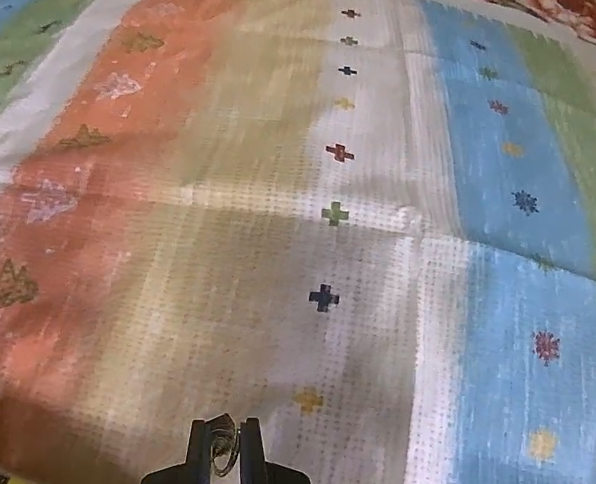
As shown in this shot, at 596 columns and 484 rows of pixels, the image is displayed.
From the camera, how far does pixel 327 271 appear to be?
10.01 inches

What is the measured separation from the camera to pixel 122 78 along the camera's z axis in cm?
35.8

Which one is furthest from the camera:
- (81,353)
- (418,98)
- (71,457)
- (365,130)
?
(418,98)

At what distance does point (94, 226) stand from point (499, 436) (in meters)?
0.269

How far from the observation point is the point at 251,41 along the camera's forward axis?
39.6cm

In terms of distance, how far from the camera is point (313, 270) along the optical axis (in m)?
0.255

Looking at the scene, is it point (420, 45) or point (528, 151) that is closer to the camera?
point (528, 151)

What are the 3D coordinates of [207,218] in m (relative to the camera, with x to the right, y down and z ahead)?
(-0.055, -0.015, 0.272)

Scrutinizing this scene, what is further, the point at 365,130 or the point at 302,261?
the point at 365,130

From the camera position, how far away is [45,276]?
0.243m

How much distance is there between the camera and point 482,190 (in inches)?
12.03

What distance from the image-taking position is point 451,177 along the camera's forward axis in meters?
0.308

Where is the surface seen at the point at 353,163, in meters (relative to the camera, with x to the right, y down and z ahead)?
(0.038, -0.054, 0.304)

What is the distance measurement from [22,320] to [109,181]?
0.111 m

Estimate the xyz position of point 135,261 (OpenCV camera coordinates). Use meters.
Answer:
(-0.095, 0.010, 0.254)

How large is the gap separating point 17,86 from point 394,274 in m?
0.374

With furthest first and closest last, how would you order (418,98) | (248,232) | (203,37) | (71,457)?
(203,37), (418,98), (248,232), (71,457)

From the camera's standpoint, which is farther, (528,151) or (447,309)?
(528,151)

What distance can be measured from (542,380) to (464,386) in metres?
0.054

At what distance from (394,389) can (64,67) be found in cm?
39.2

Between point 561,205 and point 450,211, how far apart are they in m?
0.109

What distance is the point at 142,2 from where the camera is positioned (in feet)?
1.448

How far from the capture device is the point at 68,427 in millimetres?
194
